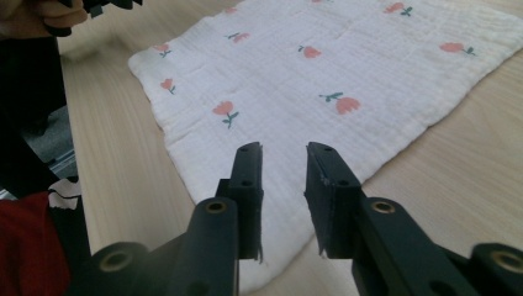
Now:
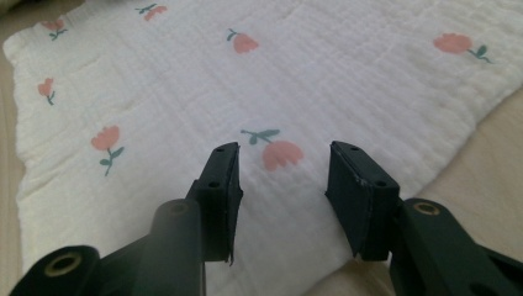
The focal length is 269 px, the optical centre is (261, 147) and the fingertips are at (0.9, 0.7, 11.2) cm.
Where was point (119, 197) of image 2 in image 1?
[240, 140]
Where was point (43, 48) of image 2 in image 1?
[158, 62]
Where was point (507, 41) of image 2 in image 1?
[485, 45]
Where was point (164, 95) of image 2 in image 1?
[260, 83]
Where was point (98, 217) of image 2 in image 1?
[227, 152]
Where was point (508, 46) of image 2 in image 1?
[486, 47]
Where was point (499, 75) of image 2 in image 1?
[482, 62]
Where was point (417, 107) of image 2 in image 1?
[433, 80]
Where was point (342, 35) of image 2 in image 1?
[378, 46]
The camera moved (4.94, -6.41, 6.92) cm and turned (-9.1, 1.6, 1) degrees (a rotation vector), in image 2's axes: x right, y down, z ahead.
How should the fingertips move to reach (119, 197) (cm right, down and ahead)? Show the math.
Match in image 1: (240, 140)
Lens distortion: small
With the camera's turn undone = (240, 140) rotated by (9.1, -1.6, -1) degrees = (231, 97)
Parallax in x = 231 - 119 = 112 px
Pixels from centre = 231 - 261 = -30 px
Depth = (focal length · move right - pixels from centre · move ahead) / parallax = (269 · 4.94 - (-30) · 6.92) / 112 = (1328.86 - (-207.6)) / 112 = 1536.46 / 112 = 13.7 cm
Right of the camera = (x - centre x) · depth / focal length = (119 - 261) · 13.7 / 269 = -7.2 cm
Down from the camera = (y - centre y) · depth / focal length = (197 - 147) · 13.7 / 269 = 2.5 cm
Offset = (right, down, depth) - fingertips = (-7.2, 2.5, 13.7) - (0.9, 0.7, 11.2) = (-8.1, 1.8, 2.5) cm
Between the fingers? no
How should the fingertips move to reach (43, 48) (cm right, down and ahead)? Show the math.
Match in image 1: (158, 62)
Lens distortion: small
With the camera's turn undone = (158, 62) rotated by (9.1, -1.6, -1) degrees = (140, 13)
Parallax in x = 140 - 43 = 97 px
Pixels from centre = 140 - 261 = -121 px
Depth = (focal length · move right - pixels from centre · move ahead) / parallax = (269 · 4.94 - (-121) · 6.92) / 97 = (1328.86 - (-837.32)) / 97 = 2166.18 / 97 = 22.3 cm
Right of the camera ≈ -18.2 cm
Down from the camera ≈ -8.3 cm
Offset = (right, down, depth) - fingertips = (-18.2, -8.3, 22.3) - (0.9, 0.7, 11.2) = (-19.1, -9.0, 11.1) cm
Between the fingers? no
